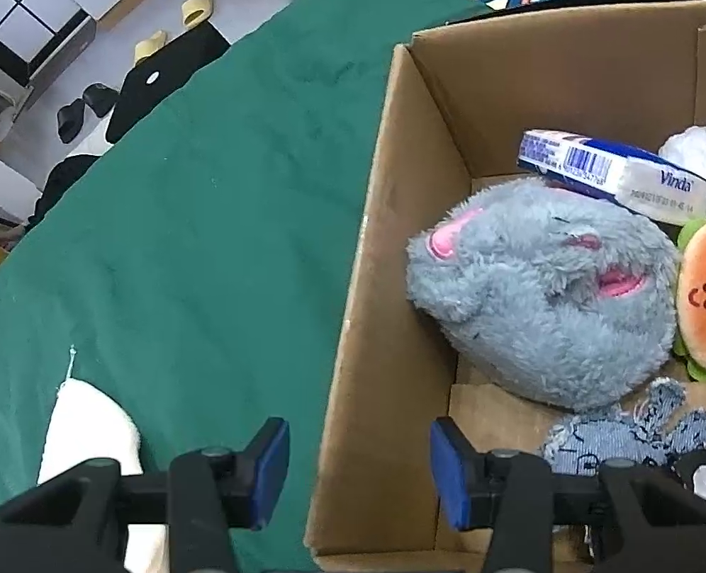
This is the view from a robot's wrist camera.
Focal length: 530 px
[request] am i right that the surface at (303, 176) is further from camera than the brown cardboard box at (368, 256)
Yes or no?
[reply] yes
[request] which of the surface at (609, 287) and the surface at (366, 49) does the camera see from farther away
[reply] the surface at (366, 49)
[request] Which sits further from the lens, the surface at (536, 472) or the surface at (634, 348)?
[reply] the surface at (634, 348)
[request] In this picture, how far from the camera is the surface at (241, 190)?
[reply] ~37.7 cm
